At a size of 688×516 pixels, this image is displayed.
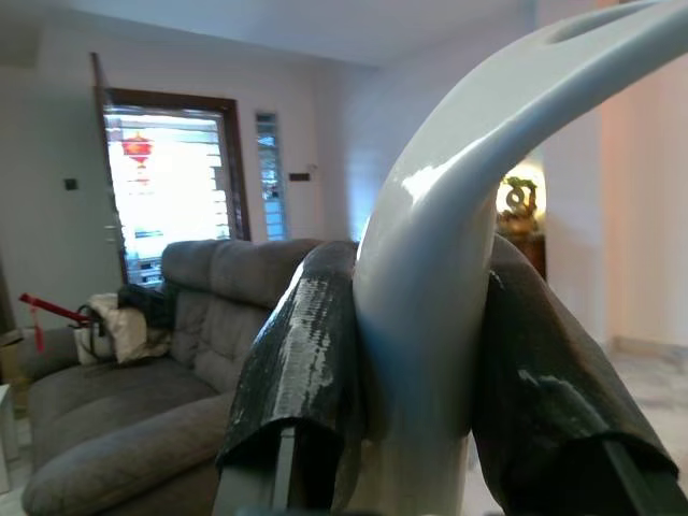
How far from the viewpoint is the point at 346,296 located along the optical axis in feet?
0.225

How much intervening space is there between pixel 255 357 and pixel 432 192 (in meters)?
0.034

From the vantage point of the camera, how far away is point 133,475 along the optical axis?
85.0 cm

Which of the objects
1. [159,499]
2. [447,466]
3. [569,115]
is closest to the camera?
[569,115]

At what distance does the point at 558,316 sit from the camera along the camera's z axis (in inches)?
2.56

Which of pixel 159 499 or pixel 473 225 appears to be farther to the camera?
pixel 159 499

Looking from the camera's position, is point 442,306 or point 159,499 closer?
point 442,306

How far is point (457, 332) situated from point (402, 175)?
24mm

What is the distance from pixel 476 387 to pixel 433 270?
2.4 cm

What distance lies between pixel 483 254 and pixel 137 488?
101.4cm

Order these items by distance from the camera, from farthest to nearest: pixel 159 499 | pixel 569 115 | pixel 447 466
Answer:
pixel 159 499 > pixel 447 466 > pixel 569 115

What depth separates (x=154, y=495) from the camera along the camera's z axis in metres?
0.875

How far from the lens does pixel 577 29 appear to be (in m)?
0.063

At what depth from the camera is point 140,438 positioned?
918 mm

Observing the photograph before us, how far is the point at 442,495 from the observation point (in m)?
0.082

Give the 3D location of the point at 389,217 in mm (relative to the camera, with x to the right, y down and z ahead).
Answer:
(6, -5, 62)

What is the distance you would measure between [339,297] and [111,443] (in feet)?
3.449

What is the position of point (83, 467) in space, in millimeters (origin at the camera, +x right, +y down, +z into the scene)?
(-510, 423, 847)

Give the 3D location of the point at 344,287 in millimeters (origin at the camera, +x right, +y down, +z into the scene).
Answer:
(0, 6, 70)

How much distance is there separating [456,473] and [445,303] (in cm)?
4.1

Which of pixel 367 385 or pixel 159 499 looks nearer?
pixel 367 385

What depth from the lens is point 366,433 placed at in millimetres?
74

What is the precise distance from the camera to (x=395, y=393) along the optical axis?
0.069 m
